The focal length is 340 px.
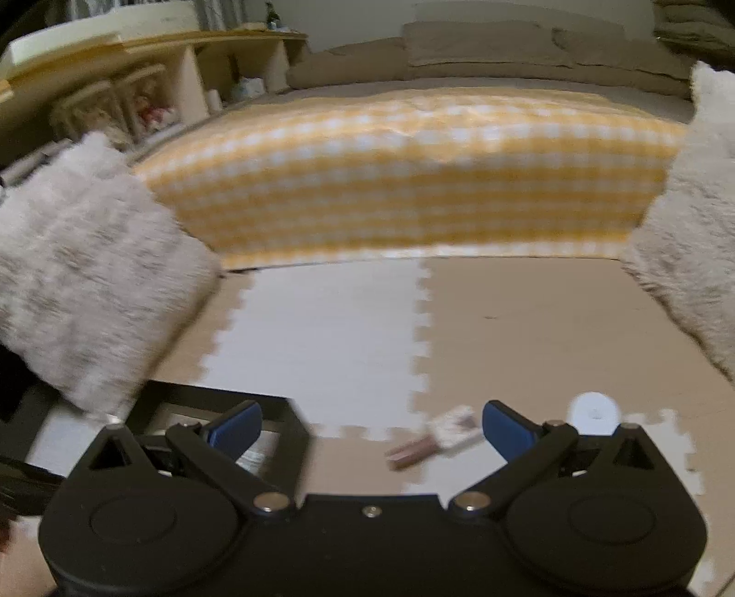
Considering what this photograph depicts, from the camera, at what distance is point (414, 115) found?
369 millimetres

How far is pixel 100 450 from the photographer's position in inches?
2.48

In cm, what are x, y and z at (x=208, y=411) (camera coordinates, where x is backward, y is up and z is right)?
(-33.1, -10.1, -18.0)

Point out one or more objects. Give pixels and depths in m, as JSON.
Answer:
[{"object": "foam floor mat", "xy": [528, 322], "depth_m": 0.381}]

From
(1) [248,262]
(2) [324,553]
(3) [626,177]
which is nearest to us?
(2) [324,553]

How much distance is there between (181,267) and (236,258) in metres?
0.133

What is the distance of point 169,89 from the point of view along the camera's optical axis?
66.0 centimetres

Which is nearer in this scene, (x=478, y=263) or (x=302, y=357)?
(x=302, y=357)

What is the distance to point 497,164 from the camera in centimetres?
37.0

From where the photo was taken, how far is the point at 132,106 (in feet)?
1.917

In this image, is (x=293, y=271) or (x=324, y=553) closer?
(x=324, y=553)

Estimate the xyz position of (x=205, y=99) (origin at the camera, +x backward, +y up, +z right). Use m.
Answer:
(-0.735, 0.619, -0.480)

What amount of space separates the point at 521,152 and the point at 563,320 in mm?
210

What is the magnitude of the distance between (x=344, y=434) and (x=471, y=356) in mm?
158

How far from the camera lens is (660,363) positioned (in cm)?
29.3

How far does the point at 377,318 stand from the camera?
17.03 inches

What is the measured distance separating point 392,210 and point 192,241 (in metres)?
0.340

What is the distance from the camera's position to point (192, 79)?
67.5 centimetres
